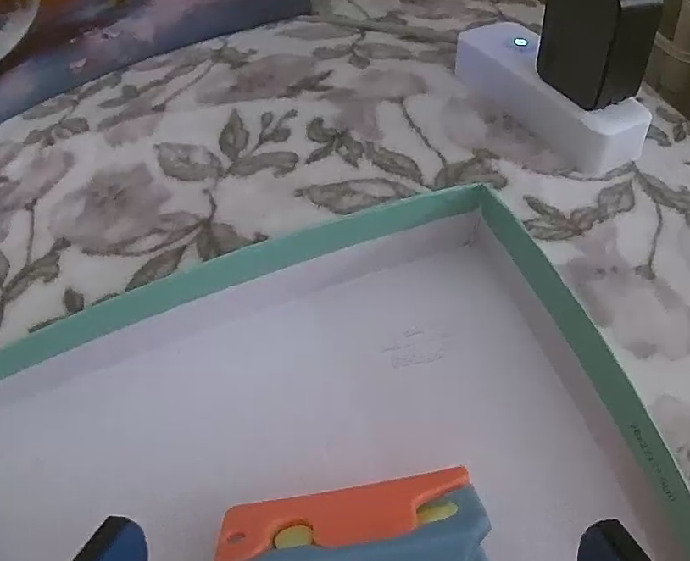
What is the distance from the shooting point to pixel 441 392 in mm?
166

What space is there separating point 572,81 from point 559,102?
0.01 m

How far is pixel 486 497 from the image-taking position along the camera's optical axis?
0.14 metres

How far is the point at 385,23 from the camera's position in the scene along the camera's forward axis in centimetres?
35.0

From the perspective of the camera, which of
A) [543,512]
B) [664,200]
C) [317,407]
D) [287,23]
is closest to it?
[543,512]

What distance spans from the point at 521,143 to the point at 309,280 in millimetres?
136

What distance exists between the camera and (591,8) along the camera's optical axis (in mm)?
186

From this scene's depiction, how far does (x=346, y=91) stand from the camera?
28.8 cm

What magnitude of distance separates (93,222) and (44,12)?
8.32 inches

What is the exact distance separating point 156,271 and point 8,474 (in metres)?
0.10

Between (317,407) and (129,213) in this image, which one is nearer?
(317,407)

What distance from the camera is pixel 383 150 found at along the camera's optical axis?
250mm

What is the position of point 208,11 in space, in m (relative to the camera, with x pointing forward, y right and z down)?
(0.349, -0.101, -0.207)

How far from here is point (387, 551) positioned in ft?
0.35

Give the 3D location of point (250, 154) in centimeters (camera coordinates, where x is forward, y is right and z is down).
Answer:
(25.9, -4.8, -6.5)

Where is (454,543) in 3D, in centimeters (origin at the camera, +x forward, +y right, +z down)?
(10.6, 2.5, 5.9)

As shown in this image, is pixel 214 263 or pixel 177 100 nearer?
pixel 214 263

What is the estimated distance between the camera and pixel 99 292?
0.21 m

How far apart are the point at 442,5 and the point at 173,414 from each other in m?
0.36

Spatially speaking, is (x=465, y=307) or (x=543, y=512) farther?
(x=465, y=307)

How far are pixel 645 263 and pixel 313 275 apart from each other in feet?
0.46

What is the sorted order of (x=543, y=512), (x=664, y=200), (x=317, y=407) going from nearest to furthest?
(x=543, y=512) < (x=317, y=407) < (x=664, y=200)

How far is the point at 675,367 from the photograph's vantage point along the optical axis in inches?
6.53
